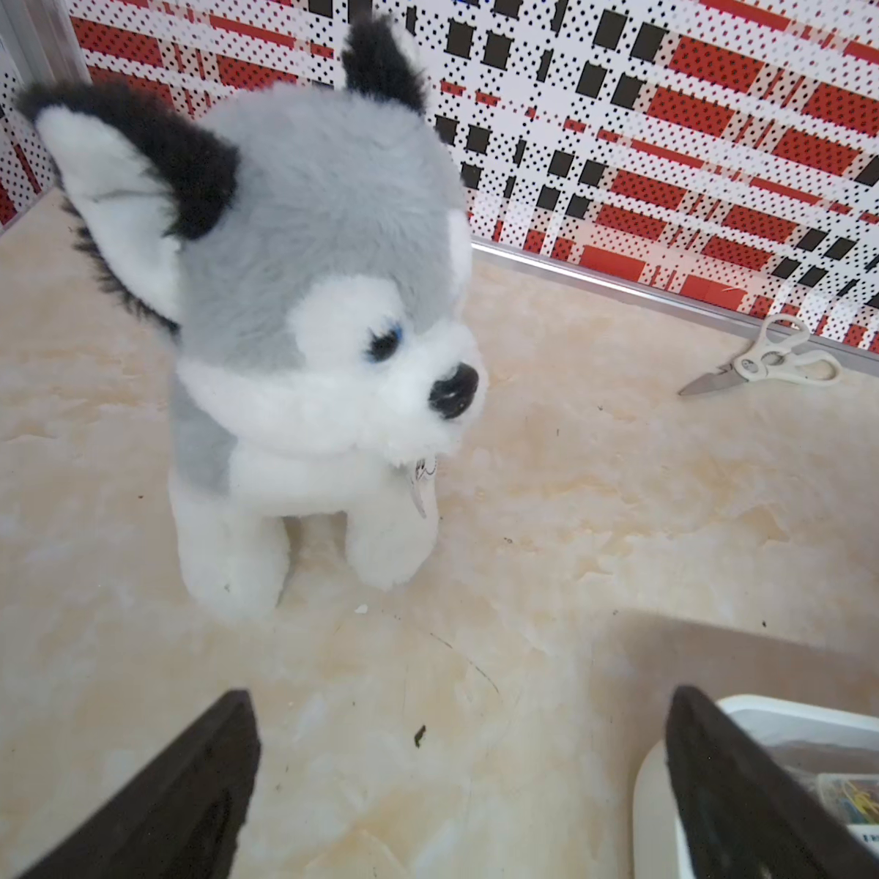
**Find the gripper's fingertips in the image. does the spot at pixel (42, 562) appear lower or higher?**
Higher.

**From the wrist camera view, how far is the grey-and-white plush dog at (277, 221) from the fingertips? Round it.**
11 cm.

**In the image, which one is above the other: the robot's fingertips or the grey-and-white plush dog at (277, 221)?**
The grey-and-white plush dog at (277, 221).

